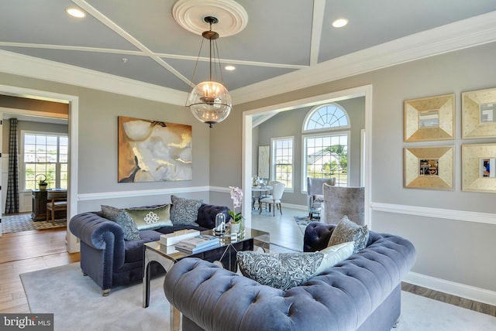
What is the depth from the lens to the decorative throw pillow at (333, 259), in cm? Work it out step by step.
Opposite edges: (314, 272), (353, 251)
Real size parallel to the image plane ≈ 28.7 cm
Size in the image = sqrt((353 - 314)^2 + (272 - 251)^2) = 44 px
Focal length ≈ 260 px
Distance from the camera = focal length * real size / size in the image = 260 * 28.7 / 44 = 169.6 cm
